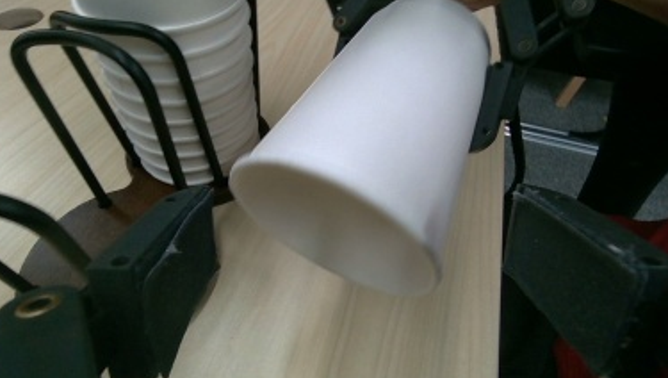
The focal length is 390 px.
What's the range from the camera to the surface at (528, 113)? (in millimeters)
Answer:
About 1430 millimeters
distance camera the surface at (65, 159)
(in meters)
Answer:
About 0.284 meters
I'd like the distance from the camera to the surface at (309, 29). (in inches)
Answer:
About 16.8 inches
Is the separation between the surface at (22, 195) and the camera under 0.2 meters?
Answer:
No
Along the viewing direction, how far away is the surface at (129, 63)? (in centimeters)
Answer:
About 15.5 centimeters
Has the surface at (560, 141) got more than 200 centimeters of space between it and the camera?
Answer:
No
